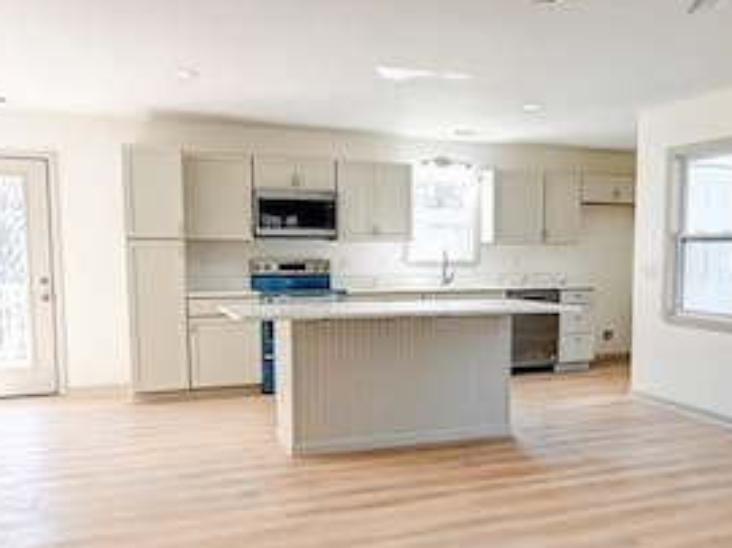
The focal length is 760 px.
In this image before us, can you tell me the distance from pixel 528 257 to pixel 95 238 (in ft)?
13.7

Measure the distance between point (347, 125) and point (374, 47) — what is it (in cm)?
269

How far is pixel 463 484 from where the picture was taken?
12.9 ft

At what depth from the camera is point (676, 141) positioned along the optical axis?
5565mm

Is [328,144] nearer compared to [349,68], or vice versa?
[349,68]

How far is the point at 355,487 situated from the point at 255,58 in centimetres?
249

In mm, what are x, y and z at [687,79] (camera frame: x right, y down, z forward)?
(2121, -1265, 4828)

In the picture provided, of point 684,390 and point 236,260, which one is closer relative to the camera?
point 684,390

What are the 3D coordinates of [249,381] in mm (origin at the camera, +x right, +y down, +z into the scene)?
(-964, 957, 6684)

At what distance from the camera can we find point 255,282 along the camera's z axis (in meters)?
6.89

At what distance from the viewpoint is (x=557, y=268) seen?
8.09 meters

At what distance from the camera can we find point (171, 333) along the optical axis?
649 cm

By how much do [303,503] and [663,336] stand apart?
11.0 ft

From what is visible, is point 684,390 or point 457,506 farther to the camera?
point 684,390

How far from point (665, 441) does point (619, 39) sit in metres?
2.51

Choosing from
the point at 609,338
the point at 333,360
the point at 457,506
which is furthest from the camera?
the point at 609,338

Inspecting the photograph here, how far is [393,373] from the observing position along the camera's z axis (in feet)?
15.6

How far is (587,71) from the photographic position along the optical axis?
15.3 ft

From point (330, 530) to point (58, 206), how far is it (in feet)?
14.4

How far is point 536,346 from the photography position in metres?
7.35

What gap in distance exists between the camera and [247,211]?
6.77 meters

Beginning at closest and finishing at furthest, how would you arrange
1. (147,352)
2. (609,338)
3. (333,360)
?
(333,360)
(147,352)
(609,338)

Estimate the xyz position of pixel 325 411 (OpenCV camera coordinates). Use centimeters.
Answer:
(-22, 86, 465)
